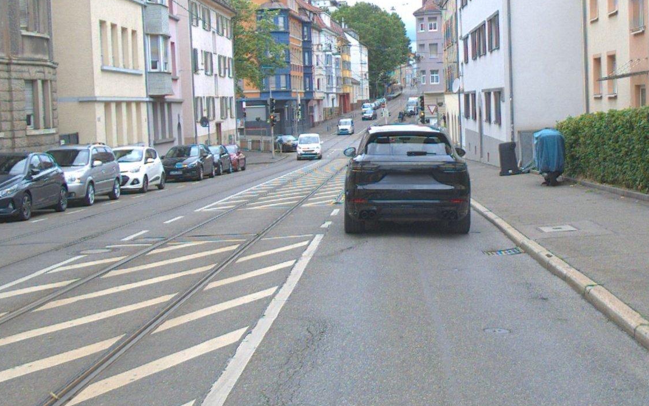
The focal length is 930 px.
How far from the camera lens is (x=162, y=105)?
51.5 m

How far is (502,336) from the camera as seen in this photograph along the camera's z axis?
702cm

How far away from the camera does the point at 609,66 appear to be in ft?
100

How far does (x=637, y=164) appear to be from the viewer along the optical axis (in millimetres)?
17960

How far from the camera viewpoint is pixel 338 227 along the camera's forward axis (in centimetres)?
1553

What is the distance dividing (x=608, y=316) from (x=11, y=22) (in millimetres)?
27673

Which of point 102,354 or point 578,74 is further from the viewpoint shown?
point 578,74

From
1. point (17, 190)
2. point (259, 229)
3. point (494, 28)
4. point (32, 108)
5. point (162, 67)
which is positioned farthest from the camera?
point (162, 67)

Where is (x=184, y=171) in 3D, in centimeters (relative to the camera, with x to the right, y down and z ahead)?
(-571, -126, 3934)

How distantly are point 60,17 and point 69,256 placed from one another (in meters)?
27.2

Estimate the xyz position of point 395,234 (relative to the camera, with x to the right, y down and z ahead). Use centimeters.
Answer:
(109, 46, 1438)

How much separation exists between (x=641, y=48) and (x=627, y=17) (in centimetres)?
166

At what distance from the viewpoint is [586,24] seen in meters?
33.4

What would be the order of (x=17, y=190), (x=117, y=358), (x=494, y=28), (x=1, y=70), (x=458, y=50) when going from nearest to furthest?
(x=117, y=358) → (x=17, y=190) → (x=1, y=70) → (x=494, y=28) → (x=458, y=50)

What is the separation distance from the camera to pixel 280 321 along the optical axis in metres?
7.92

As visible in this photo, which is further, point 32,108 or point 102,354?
point 32,108

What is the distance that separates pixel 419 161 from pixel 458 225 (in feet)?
3.97

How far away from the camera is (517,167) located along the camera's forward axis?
1206 inches

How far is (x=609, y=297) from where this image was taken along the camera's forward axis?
8024 millimetres

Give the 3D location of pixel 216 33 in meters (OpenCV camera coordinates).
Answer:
(-7.72, -11.55, 67.32)

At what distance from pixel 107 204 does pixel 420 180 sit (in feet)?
49.1

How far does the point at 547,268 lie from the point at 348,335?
13.9ft
